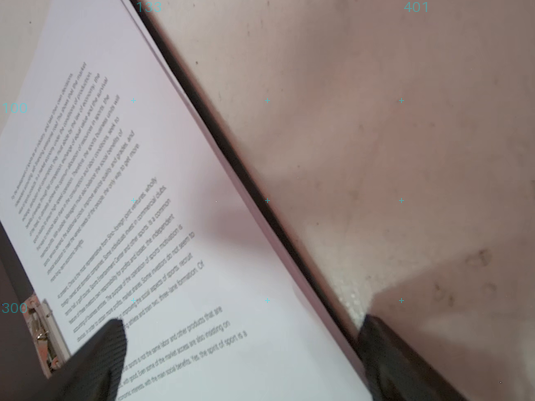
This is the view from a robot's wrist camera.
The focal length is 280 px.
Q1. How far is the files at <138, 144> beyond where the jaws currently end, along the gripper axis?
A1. 7.7 centimetres

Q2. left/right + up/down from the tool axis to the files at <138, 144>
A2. left by 5.2 centimetres, up by 3.6 centimetres

